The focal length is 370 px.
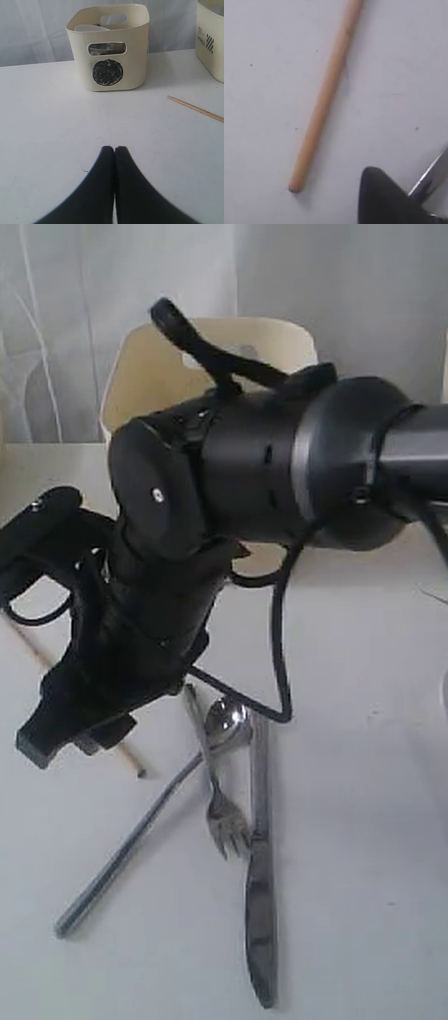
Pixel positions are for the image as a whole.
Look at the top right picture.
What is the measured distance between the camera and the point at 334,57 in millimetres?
189

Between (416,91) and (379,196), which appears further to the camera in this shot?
(416,91)

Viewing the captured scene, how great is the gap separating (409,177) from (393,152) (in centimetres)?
1.5

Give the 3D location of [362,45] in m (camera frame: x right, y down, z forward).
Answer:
(0.013, -0.034, 0.192)

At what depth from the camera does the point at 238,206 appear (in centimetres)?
18.0

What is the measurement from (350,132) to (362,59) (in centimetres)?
3.7

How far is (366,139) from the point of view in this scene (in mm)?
191

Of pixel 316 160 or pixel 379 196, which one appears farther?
pixel 316 160

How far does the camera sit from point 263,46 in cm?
18.5

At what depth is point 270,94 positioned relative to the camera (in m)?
0.184

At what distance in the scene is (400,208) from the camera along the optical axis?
9.6 centimetres

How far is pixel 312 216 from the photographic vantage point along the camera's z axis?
18.5cm

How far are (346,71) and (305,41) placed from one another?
2.5 cm

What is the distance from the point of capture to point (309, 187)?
18.6cm

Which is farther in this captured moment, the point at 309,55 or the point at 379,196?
the point at 309,55

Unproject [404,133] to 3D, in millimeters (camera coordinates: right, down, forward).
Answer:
(34, 11, 194)
